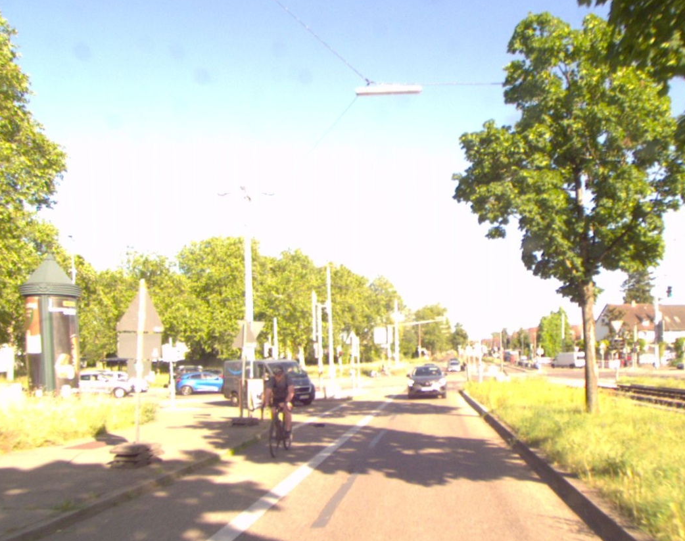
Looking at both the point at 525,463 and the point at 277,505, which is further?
the point at 525,463

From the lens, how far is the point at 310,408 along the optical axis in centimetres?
2521

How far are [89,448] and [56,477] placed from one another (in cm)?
300

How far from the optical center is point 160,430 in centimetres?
1597

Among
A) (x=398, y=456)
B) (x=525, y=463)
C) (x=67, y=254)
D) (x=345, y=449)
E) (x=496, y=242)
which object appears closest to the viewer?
(x=525, y=463)

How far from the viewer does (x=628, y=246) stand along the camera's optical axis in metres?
13.4

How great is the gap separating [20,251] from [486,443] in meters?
21.9

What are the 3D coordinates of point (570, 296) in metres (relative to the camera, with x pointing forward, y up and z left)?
(14.10, -0.62, -5.59)

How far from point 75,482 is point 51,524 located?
244 cm

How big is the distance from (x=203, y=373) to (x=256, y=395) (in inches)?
947

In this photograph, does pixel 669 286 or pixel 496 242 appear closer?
pixel 496 242

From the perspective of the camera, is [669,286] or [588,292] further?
[669,286]

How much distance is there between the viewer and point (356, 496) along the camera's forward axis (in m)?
7.48

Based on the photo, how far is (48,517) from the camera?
673cm

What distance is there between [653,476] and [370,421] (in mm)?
12030

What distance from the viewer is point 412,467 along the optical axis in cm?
931

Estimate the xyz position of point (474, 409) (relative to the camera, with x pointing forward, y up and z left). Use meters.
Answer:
(20.38, -4.92, -4.77)

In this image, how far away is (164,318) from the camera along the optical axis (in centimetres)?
6426

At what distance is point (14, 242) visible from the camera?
25.4 m

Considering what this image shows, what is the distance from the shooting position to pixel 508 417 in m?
14.1

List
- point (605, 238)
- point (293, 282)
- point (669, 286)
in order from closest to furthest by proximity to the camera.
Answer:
1. point (605, 238)
2. point (669, 286)
3. point (293, 282)

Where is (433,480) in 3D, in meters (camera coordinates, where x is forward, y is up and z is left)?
(8.11, -3.00, -1.34)

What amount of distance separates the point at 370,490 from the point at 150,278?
63.0 m
